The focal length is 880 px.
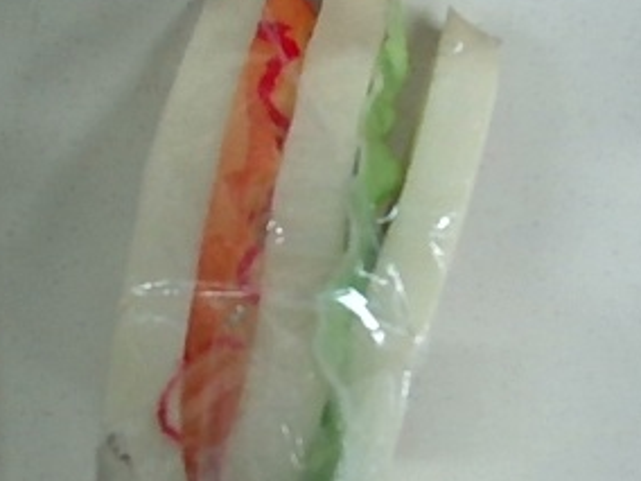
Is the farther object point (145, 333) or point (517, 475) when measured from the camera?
point (517, 475)

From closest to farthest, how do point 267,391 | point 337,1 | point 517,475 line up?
point 267,391 < point 337,1 < point 517,475

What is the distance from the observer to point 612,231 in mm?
186

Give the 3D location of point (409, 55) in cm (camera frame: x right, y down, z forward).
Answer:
(1.7, -3.5, 16.7)

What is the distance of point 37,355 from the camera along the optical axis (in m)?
0.19

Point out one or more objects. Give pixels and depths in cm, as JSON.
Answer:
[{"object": "sandwich", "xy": [285, 333], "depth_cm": 11.1}]

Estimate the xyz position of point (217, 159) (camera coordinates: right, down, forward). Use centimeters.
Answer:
(-1.5, -1.2, 12.7)

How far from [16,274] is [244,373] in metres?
0.09

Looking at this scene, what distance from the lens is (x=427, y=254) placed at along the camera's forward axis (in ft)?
0.45

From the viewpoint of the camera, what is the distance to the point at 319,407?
0.11 m

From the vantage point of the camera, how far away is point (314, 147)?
0.13 m

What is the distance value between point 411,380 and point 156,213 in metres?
0.09

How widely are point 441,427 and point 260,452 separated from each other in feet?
0.34

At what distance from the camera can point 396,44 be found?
0.15 m

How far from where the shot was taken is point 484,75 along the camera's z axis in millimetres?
156

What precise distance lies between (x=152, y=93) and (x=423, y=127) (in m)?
0.05

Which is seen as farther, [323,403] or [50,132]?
[50,132]

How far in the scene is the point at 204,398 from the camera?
10.7 centimetres
